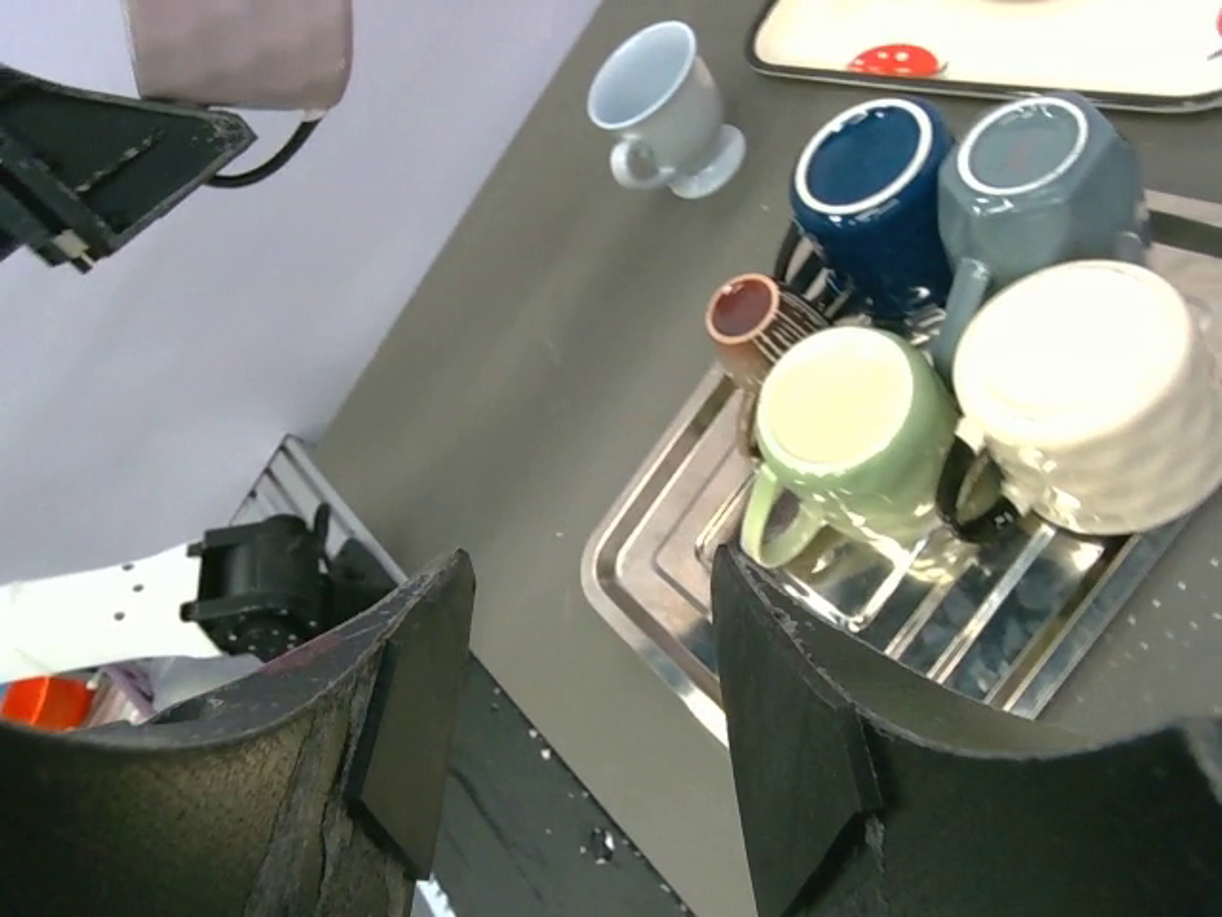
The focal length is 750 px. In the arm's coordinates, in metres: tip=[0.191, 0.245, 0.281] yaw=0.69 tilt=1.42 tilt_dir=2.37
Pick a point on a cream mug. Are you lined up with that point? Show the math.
Cream mug: pixel (1089, 390)
Going straight down, the gripper lands at: (929, 744)
Gap right in the image ~ 0.100 m
Gap up in the image ~ 0.101 m
Image right, in the arm's axes = (cos(yaw), sin(yaw)) = (cos(0.69), sin(0.69)) = (0.771, 0.637)
Image up, in the arm's axes = (-sin(yaw), cos(yaw)) = (-0.637, 0.771)
Move = gap right * image right + gap up * image up = 0.100 * (0.771, 0.637) + 0.101 * (-0.637, 0.771) = (0.013, 0.142) m
New position = tip + move = (0.191, 0.245) + (0.013, 0.142) = (0.204, 0.387) m
Distance to move = sqrt(0.013**2 + 0.142**2) = 0.143 m
Lined up (within 0.02 m)? 0.143 >= 0.02, so no
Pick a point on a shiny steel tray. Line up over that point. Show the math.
Shiny steel tray: pixel (995, 621)
Going straight down, the gripper lands at: (929, 744)
Gap right in the image ~ 0.040 m
Gap up in the image ~ 0.050 m
Image right, in the arm's axes = (cos(yaw), sin(yaw)) = (cos(0.69), sin(0.69)) = (0.771, 0.637)
Image up, in the arm's axes = (-sin(yaw), cos(yaw)) = (-0.637, 0.771)
Move = gap right * image right + gap up * image up = 0.040 * (0.771, 0.637) + 0.050 * (-0.637, 0.771) = (-0.001, 0.064) m
New position = tip + move = (0.191, 0.245) + (-0.001, 0.064) = (0.190, 0.309) m
Distance to move = sqrt((-0.001)**2 + 0.064**2) = 0.064 m
Already lined up (within 0.02 m)? 0.064 >= 0.02, so no
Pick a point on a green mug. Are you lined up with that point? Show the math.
Green mug: pixel (854, 415)
Going straight down, the gripper lands at: (929, 744)
Gap right in the image ~ 0.016 m (measured parallel to the ground, though from here the point appears left of the landing spot)
Gap up in the image ~ 0.123 m
Image right, in the arm's axes = (cos(yaw), sin(yaw)) = (cos(0.69), sin(0.69)) = (0.771, 0.637)
Image up, in the arm's axes = (-sin(yaw), cos(yaw)) = (-0.637, 0.771)
Move = gap right * image right + gap up * image up = 0.016 * (0.771, 0.637) + 0.123 * (-0.637, 0.771) = (-0.066, 0.105) m
New position = tip + move = (0.191, 0.245) + (-0.066, 0.105) = (0.125, 0.350) m
Distance to move = sqrt((-0.066)**2 + 0.105**2) = 0.124 m
Lined up (within 0.02 m)? 0.124 >= 0.02, so no
